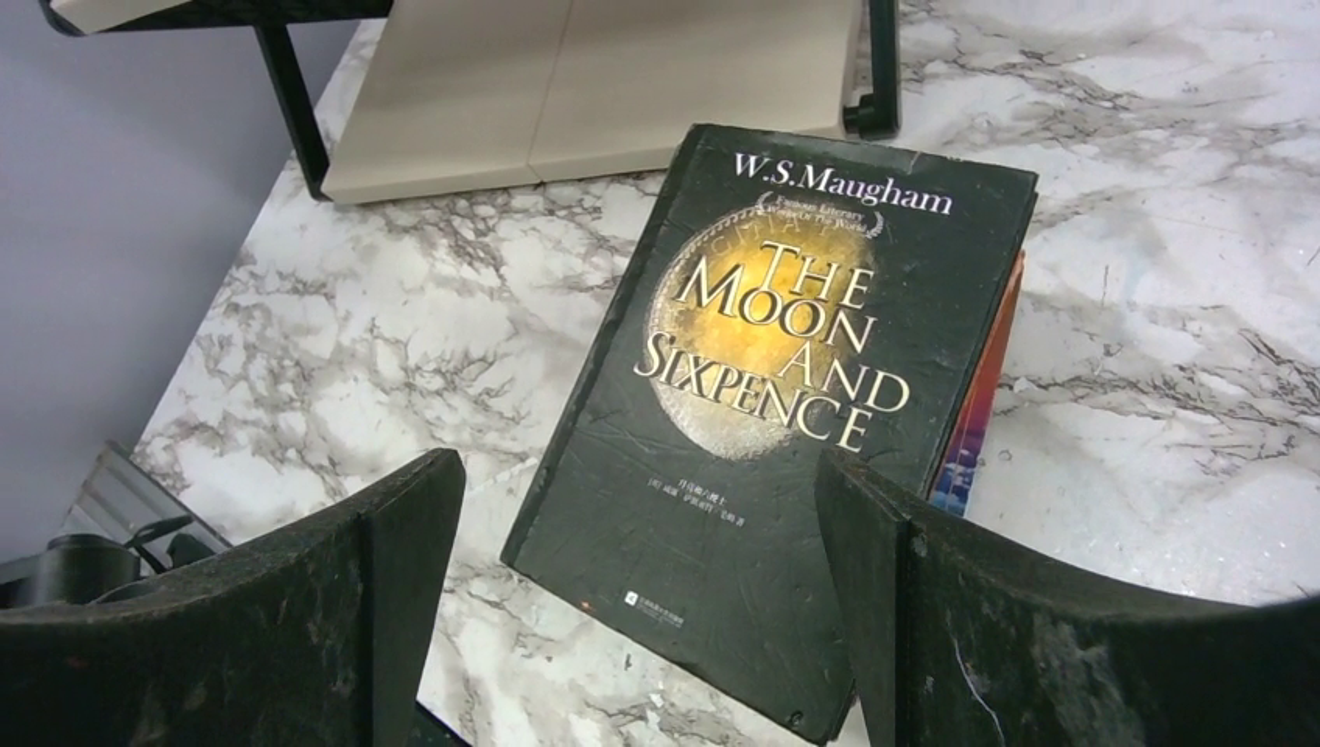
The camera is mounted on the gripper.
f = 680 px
**Would a ruler show the dark-spined book as wider than 35 centimetres?**
No

**Camera distance of the dark-spined book? Roughly is fine. Write numbers in words.**
Twenty-six centimetres

